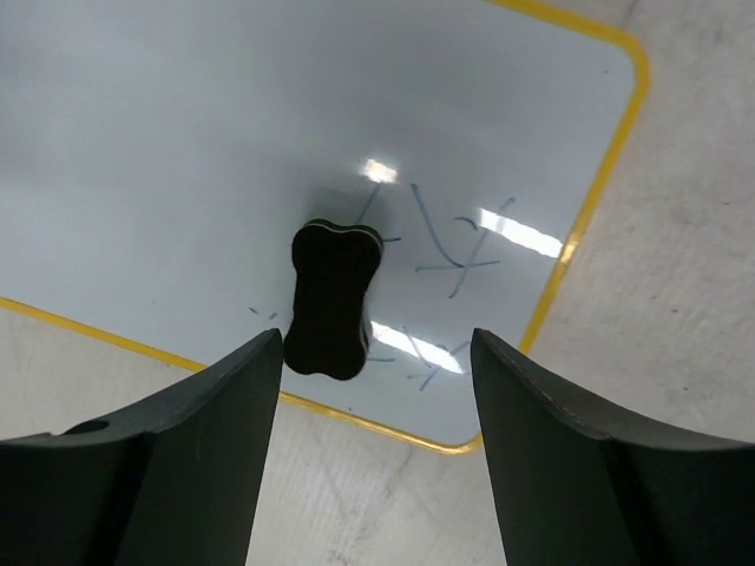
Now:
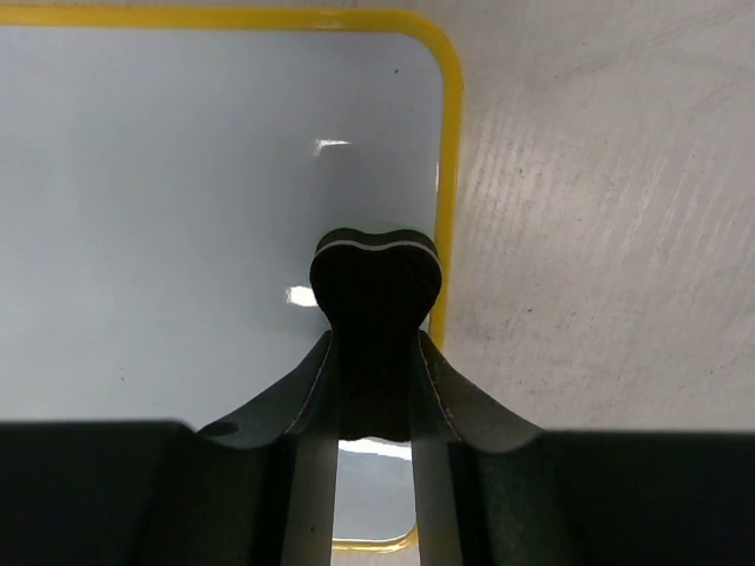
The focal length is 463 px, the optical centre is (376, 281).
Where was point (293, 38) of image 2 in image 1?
out of view
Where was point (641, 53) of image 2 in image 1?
out of view
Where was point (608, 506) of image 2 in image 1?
on the gripper
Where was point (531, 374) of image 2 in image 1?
[699, 257]
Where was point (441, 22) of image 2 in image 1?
out of view
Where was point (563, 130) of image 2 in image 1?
out of view
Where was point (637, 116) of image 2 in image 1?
out of view
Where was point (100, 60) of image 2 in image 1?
out of view
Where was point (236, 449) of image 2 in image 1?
on the gripper
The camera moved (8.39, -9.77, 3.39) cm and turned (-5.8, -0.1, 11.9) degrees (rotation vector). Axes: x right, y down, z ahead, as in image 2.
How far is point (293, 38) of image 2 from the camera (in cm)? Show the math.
Match in image 1: out of view, so can't triangulate
Depth by eye ≈ 13.4 cm
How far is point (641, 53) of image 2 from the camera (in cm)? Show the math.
Match in image 1: out of view, so can't triangulate
Depth by eye ≈ 13.4 cm
